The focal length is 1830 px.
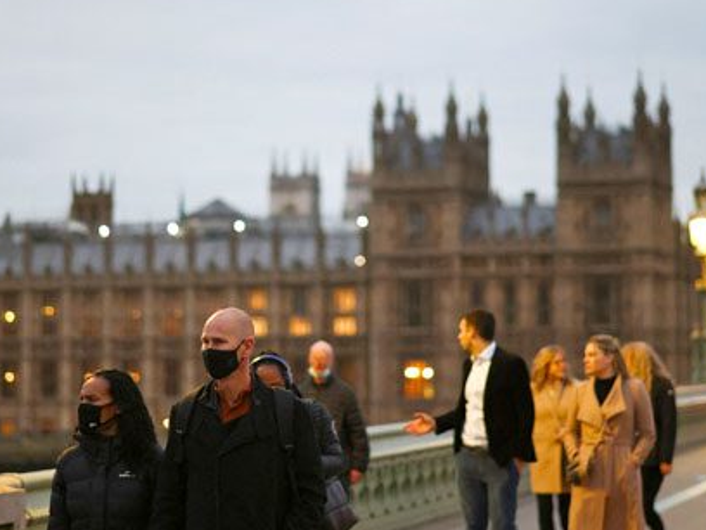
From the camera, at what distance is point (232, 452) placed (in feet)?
23.6

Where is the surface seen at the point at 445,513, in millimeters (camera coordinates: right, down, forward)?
(983, 2646, 19680)

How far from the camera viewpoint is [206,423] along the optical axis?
7.26 meters

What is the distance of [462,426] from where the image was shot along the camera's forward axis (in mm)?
12288

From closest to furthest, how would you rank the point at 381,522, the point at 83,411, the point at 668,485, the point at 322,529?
the point at 83,411
the point at 322,529
the point at 381,522
the point at 668,485

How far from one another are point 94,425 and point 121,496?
1.01ft

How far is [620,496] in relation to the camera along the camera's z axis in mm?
11863

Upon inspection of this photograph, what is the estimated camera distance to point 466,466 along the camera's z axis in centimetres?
1226

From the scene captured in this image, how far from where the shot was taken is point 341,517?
32.4 feet

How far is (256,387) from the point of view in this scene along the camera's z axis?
7332 mm

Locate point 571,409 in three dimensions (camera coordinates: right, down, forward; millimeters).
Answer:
(1574, 1040, 13332)

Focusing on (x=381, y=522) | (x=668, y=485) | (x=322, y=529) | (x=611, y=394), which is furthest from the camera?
(x=668, y=485)

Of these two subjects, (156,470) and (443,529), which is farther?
(443,529)

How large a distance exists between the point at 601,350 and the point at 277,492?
514cm

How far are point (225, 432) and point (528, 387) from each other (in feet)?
17.7

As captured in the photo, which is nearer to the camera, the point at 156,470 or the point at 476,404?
the point at 156,470

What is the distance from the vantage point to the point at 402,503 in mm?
18332

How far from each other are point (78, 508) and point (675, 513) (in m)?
13.3

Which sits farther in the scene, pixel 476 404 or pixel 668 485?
pixel 668 485

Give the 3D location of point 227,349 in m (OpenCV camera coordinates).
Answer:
(-0.49, 0.33, 7.10)

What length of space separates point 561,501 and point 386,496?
3060mm

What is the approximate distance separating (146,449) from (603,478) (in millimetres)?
5048

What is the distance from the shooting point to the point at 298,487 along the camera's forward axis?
7300 mm
